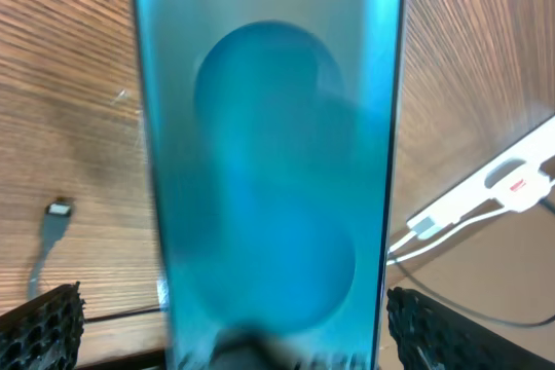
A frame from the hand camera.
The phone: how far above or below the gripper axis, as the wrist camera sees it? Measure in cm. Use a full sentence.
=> In the eye-in-hand camera, the up/down gap between the gripper's aim and the phone is 6.2 centimetres up.
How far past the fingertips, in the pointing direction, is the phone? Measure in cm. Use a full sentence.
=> The fingertips would draw level with the phone after a forward move of 1.2 centimetres.
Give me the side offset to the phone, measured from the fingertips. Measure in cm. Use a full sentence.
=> The off-center distance of the phone from the gripper centerline is 0.7 centimetres right.
